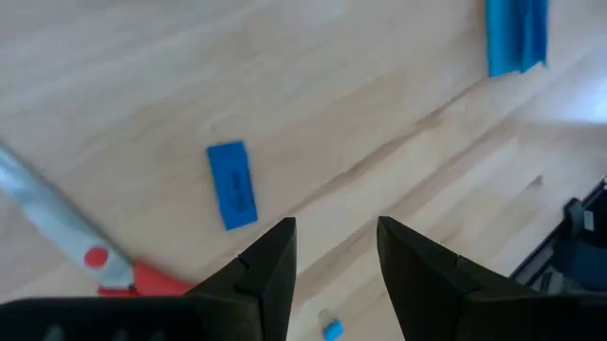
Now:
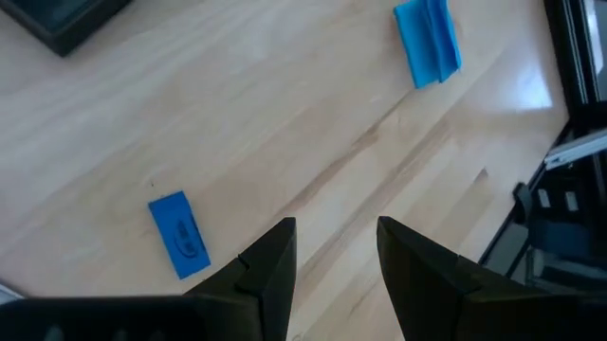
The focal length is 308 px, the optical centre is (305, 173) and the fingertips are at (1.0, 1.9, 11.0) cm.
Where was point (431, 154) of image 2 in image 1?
[489, 151]
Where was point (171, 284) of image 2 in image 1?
[217, 233]
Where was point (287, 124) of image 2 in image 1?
[354, 91]
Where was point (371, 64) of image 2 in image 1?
[449, 43]
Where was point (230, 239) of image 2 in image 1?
[279, 200]
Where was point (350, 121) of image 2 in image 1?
[416, 100]
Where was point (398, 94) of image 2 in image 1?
[471, 78]
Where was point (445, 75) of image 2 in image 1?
[526, 66]
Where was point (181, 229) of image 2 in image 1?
[235, 180]
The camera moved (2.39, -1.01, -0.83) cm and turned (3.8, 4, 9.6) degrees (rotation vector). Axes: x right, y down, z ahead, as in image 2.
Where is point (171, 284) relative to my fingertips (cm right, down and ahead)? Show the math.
In image 1: (217, 233)
Lens distortion: small
Without the rotation = (217, 233) rotated by (-3.8, -4, -9.6) degrees = (205, 272)
Parallax in x = 205 − 171 = 34 px
Pixels from centre = 205 − 305 = -100 px
Depth = (focal length × move right − pixels from centre × move ahead) / parallax = (308 × 2.39 − (-100) × (-0.83)) / 34 = (736.12 − 83) / 34 = 653.12 / 34 = 19.2 cm
Right of the camera ≈ -8.5 cm
Down from the camera ≈ 7.0 cm
From the fingertips = (right, down, depth) − fingertips = (-8.5, 7.0, 19.2) − (1.0, 1.9, 11.0) = (-9.5, 5.1, 8.2) cm
Between the fingers? no
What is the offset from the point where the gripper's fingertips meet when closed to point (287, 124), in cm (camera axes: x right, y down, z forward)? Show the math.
In image 1: (354, 91)
Lens distortion: small
Without the rotation = (354, 91) rotated by (-3.8, -4, -9.6) degrees = (319, 108)
Parallax in x = 319 − 287 = 32 px
Pixels from centre = 319 − 305 = 14 px
Depth = (focal length × move right − pixels from centre × move ahead) / parallax = (308 × 2.39 − 14 × (-0.83)) / 32 = (736.12 − (-11.62)) / 32 = 747.74 / 32 = 23.4 cm
Right of the camera = (x − centre x) × depth / focal length = (287 − 305) × 23.4 / 308 = -1.4 cm
Down from the camera = (y − centre y) × depth / focal length = (124 − 173) × 23.4 / 308 = -3.7 cm
From the fingertips = (right, down, depth) − fingertips = (-1.4, -3.7, 23.4) − (1.0, 1.9, 11.0) = (-2.4, -5.6, 12.4) cm
Between the fingers? no
